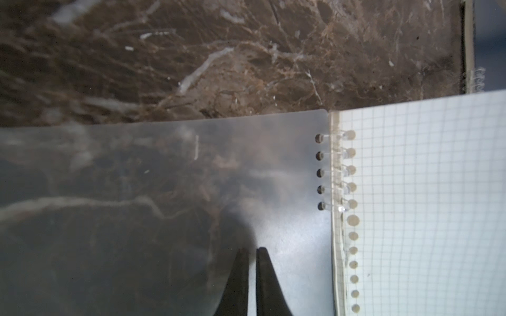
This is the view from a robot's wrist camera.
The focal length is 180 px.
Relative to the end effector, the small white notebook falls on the right.
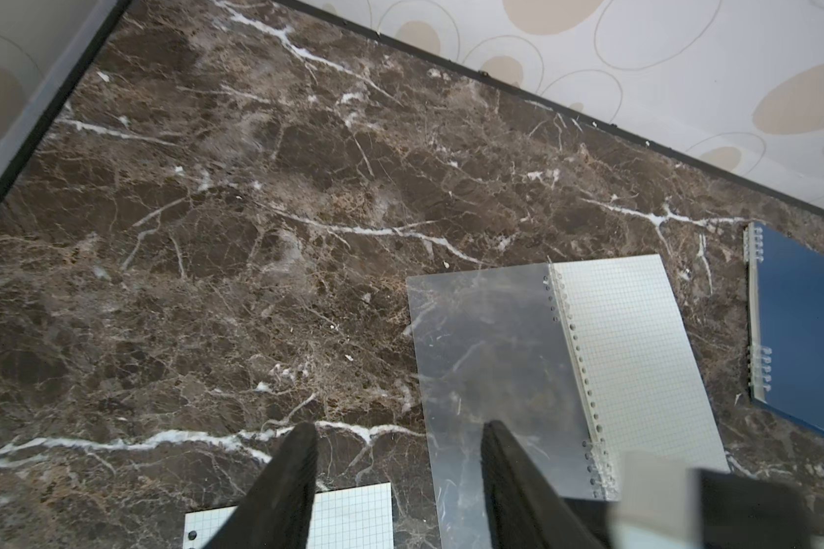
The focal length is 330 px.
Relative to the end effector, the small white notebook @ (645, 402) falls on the right.
